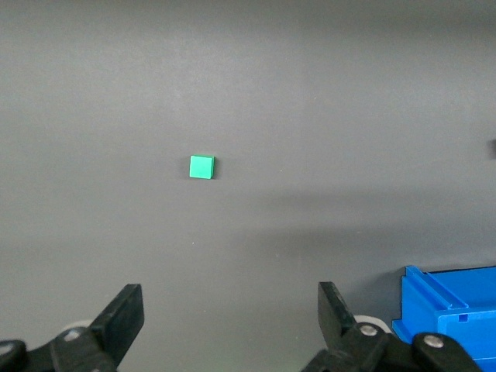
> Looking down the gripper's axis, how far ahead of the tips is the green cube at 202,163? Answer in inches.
Something like 14.2 inches.
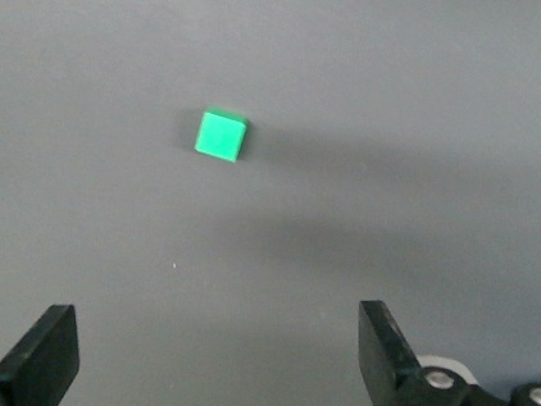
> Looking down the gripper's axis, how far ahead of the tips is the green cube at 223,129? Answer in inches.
Something like 11.3 inches.
